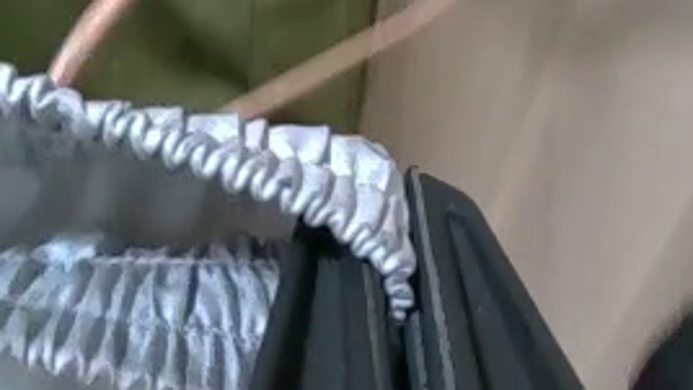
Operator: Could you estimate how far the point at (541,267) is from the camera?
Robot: 683 millimeters
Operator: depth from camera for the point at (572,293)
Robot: 684 millimeters
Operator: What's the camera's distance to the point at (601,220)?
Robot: 650 millimeters
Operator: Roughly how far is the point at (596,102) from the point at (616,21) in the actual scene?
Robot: 59 millimeters
